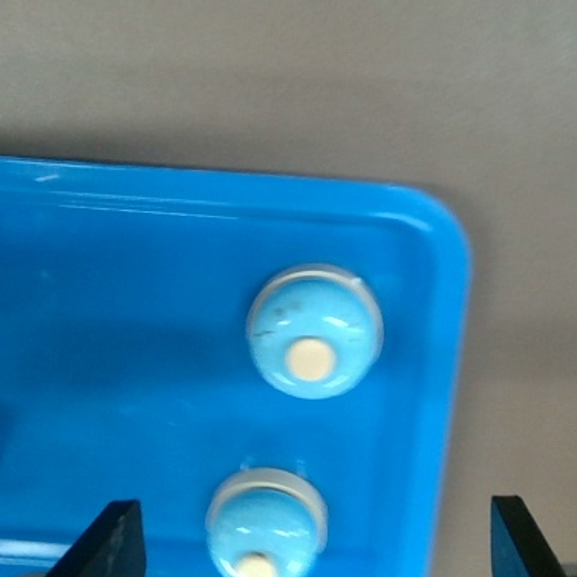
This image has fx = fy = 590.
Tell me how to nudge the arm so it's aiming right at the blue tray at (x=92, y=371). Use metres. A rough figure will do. left 0.12 m / up 0.00 m
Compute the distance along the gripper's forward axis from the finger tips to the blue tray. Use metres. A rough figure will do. 0.15 m
